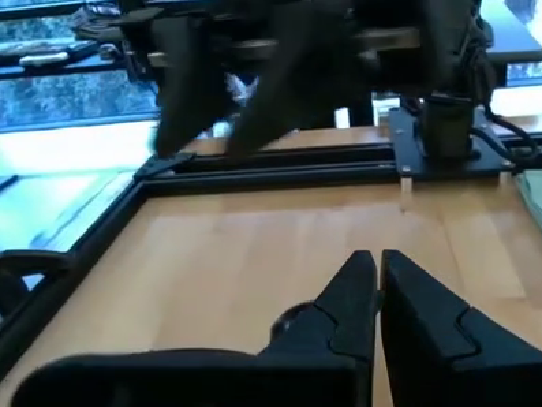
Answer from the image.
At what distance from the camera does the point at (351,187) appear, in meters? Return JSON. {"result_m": 0.50}
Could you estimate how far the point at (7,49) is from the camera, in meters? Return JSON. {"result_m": 2.01}
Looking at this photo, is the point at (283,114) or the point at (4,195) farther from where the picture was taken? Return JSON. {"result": "point at (4,195)"}
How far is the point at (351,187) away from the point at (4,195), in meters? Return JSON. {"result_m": 2.69}
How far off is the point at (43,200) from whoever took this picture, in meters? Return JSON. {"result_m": 2.58}
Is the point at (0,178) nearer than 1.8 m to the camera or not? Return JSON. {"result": false}
